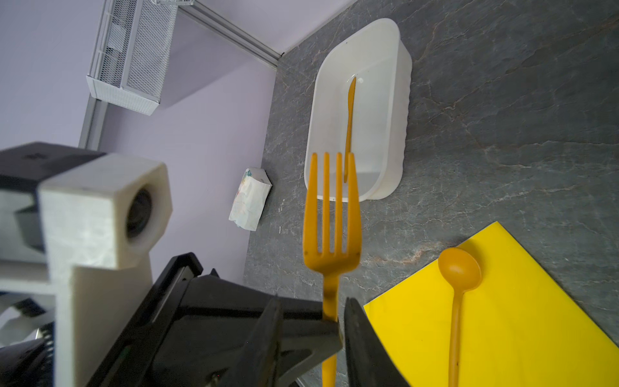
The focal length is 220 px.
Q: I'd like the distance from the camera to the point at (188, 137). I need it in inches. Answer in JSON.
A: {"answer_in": 23.0}
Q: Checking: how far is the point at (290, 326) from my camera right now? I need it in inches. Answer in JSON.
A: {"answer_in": 4.2}
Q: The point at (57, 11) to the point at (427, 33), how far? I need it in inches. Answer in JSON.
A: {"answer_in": 27.7}
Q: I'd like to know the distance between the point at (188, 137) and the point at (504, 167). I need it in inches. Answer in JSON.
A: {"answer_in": 25.8}
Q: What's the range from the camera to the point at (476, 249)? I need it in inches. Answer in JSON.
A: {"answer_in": 9.2}
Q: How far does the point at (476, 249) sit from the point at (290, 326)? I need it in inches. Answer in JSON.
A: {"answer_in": 8.9}
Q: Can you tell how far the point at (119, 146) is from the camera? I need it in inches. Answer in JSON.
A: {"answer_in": 19.8}
